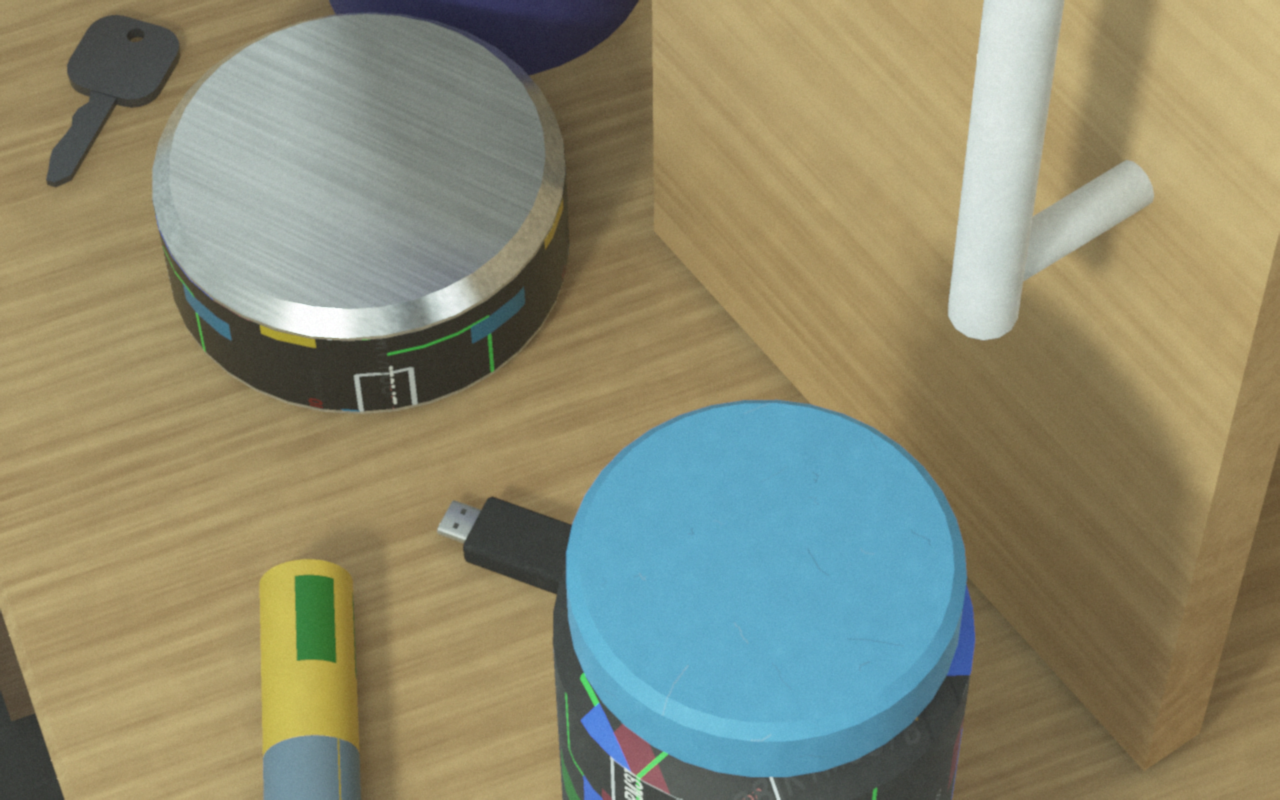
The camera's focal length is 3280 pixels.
At what distance from the camera does the battery at (x=309, y=683) appear?
a. 39.3 centimetres
b. 62.0 centimetres
c. 25.0 centimetres
b.

Tell me how far it is between the can at (x=363, y=211) and the jar at (x=762, y=616).
a. 20.6 centimetres
b. 30.6 centimetres
a.

Depth of the can at (x=363, y=211) from the viewer?
a. 66.3 centimetres
b. 33.5 centimetres
a.

If I'm looking through this camera, how far away is the key at (x=111, y=82)?
a. 101.9 centimetres
b. 72.4 centimetres
c. 202.2 centimetres
d. 143.6 centimetres
b.

What distance is point (x=963, y=755) from the camera at?
a. 118.7 centimetres
b. 63.1 centimetres
c. 223.3 centimetres
d. 33.5 centimetres
b.

